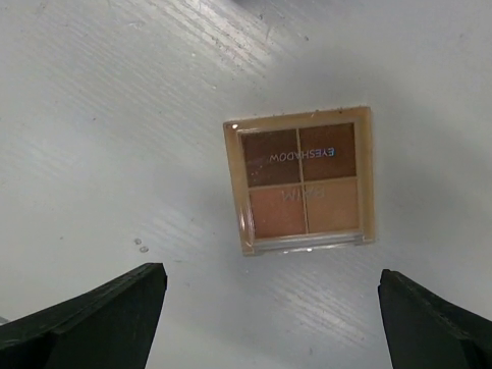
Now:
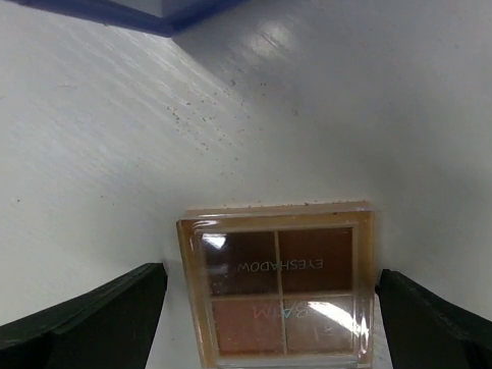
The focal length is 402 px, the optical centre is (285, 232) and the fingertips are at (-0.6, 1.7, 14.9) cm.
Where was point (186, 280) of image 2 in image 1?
[230, 173]
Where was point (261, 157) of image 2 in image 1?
[282, 74]
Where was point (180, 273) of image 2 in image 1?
[226, 168]
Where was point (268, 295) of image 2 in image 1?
[293, 183]
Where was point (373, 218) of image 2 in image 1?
[369, 113]
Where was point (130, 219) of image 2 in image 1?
[185, 128]
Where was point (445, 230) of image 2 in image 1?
[422, 125]
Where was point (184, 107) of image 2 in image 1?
[224, 37]
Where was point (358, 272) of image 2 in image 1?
[359, 159]
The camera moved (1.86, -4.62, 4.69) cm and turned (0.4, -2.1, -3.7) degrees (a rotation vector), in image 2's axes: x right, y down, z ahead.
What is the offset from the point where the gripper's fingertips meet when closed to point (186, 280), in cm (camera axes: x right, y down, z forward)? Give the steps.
In image 1: (230, 173)
Lens distortion: small
Corrected for the turn = (230, 173) rotated by (-0.4, 2.1, 3.7) degrees = (249, 173)
Parallax in y = 173 − 280 = -107 px
Pixels from centre = 173 − 232 = -59 px
Depth = (focal length × move down − pixels from centre × move ahead) / parallax = (402 × (-4.62) − (-59) × 4.69) / (-107) = (-1857.24 − (-276.71)) / (-107) = -1580.53 / (-107) = 14.8 cm
Right of the camera = (x − centre x) × depth / focal length = (186 − 285) × 14.8 / 402 = -3.6 cm
Down from the camera = (y − centre y) × depth / focal length = (280 − 232) × 14.8 / 402 = 1.8 cm
From the fingertips = (right, down, depth) − fingertips = (-3.6, 1.8, 14.8) − (-0.6, 1.7, 14.9) = (-3.0, 0.1, -0.1) cm
Between the fingers? maybe
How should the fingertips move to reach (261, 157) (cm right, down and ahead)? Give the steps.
In image 1: (282, 74)
Lens distortion: small
Corrected for the turn = (282, 74) rotated by (-0.4, 2.1, 3.7) degrees = (307, 78)
Parallax in y = 78 − 157 = -79 px
Pixels from centre = 78 − 232 = -154 px
Depth = (focal length × move down − pixels from centre × move ahead) / parallax = (402 × (-4.62) − (-154) × 4.69) / (-79) = (-1857.24 − (-722.26)) / (-79) = -1134.98 / (-79) = 14.4 cm
Right of the camera = (x − centre x) × depth / focal length = (261 − 285) × 14.4 / 402 = -0.9 cm
Down from the camera = (y − centre y) × depth / focal length = (157 − 232) × 14.4 / 402 = -2.7 cm
From the fingertips = (right, down, depth) − fingertips = (-0.9, -2.7, 14.4) − (-0.6, 1.7, 14.9) = (-0.3, -4.4, -0.5) cm
Between the fingers? no
